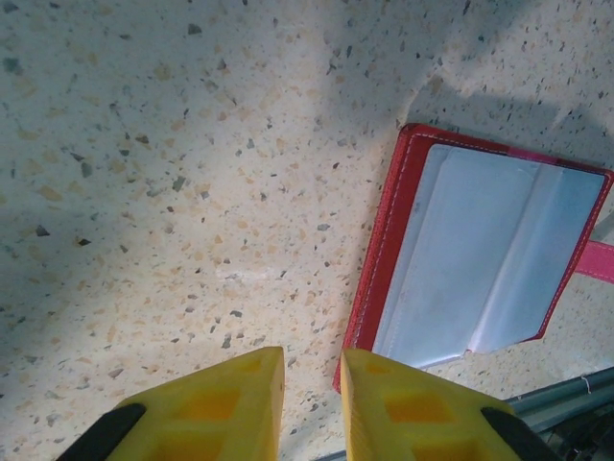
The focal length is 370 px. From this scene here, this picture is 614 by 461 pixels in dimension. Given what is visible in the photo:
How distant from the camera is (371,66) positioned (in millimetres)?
107

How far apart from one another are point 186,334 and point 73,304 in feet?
0.103

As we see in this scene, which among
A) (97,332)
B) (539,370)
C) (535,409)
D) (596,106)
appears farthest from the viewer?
(535,409)

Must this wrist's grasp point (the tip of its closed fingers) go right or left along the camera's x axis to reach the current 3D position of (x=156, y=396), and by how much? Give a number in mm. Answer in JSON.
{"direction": "left", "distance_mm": 28}

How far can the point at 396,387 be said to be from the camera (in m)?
0.070

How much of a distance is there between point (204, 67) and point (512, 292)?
0.555 feet

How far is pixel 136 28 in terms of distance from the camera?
3.02 inches

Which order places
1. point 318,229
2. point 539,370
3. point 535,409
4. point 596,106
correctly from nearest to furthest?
point 318,229 < point 596,106 < point 539,370 < point 535,409

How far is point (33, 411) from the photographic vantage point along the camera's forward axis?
0.096 meters

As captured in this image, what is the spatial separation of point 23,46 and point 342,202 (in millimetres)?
86

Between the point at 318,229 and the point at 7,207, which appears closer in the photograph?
the point at 7,207

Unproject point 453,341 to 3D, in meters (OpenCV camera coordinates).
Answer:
(0.067, 0.051, 0.171)

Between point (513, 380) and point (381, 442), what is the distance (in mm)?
245

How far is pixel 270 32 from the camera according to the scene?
0.296ft

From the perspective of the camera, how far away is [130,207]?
0.089 metres

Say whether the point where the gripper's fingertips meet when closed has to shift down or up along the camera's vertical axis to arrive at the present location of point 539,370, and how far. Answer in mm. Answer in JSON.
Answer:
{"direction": "down", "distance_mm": 67}

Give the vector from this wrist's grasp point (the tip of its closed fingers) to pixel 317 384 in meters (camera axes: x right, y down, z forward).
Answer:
(0.003, 0.027, 0.056)

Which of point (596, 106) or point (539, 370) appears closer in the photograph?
point (596, 106)

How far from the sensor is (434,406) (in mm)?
68

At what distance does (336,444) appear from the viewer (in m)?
0.172

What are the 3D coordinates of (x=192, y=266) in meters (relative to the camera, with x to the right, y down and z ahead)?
(-0.032, 0.010, 0.103)

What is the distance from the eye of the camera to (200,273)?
105mm

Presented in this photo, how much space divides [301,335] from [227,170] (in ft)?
0.221

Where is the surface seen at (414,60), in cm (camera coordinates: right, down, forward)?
(3.3, -5.2, 11.4)

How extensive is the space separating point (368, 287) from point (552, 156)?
4.50 inches

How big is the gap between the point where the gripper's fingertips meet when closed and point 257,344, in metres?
0.037
